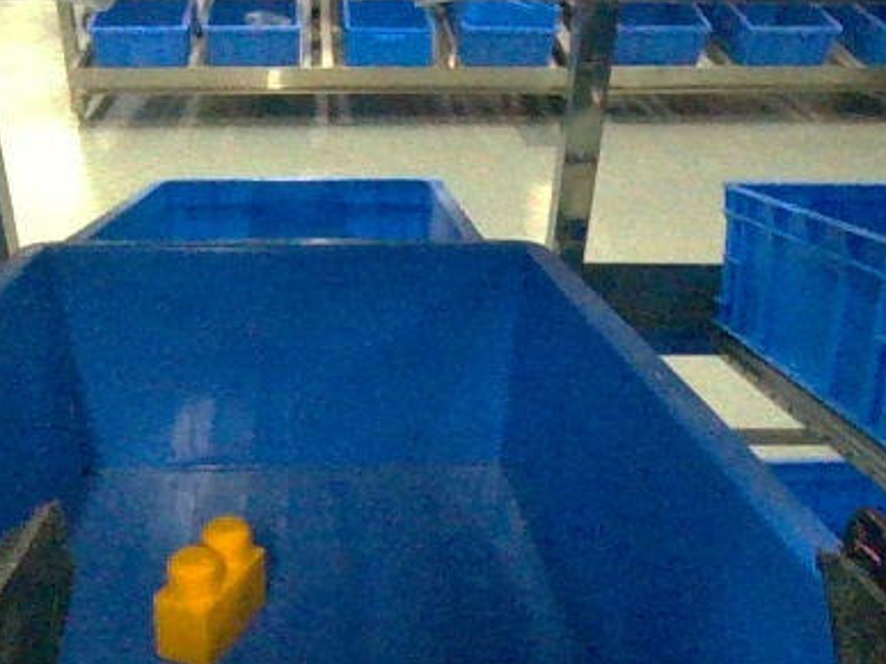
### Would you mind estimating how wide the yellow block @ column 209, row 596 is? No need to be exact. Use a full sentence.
In reality, the yellow block @ column 209, row 596 is 8 centimetres wide.

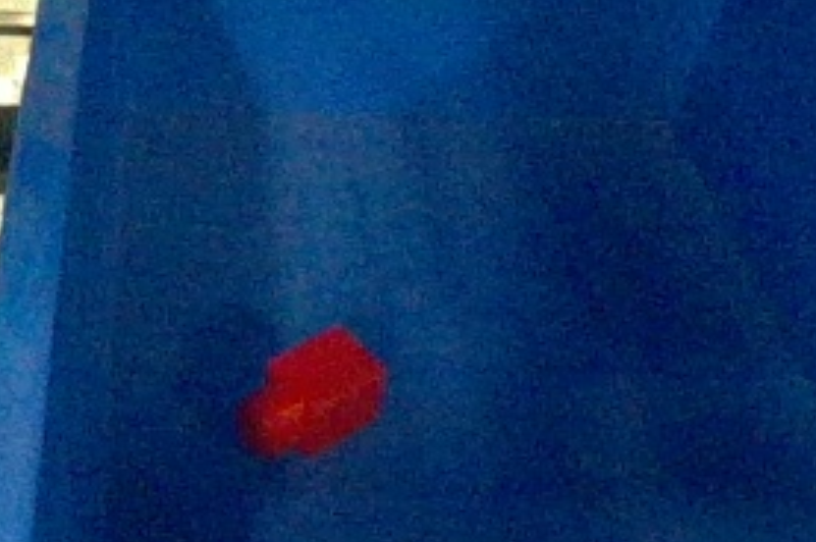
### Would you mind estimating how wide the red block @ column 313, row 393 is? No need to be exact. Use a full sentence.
In reality, the red block @ column 313, row 393 is 4 centimetres wide.

